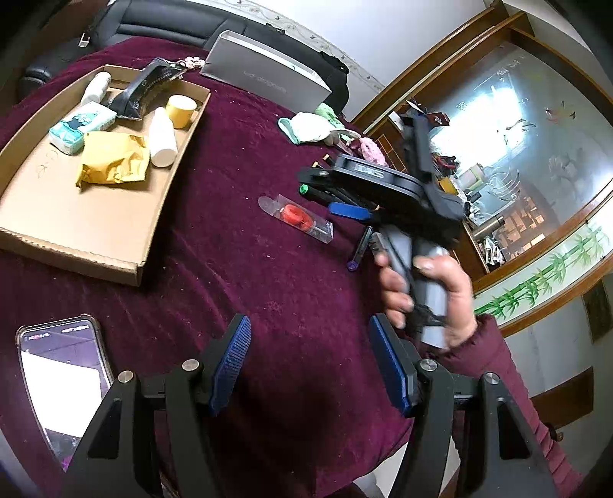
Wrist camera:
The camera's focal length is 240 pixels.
the spot at pixel (288,121) z-depth:
15.4 inches
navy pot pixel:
not visible
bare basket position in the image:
no bare basket in view
larger camera distance the spot at pixel (156,245) or the grey box:
the grey box
est. distance the spot at pixel (457,143) to the spot at pixel (365,404):
56.6 inches
pixel of the white bottle:
(163,138)
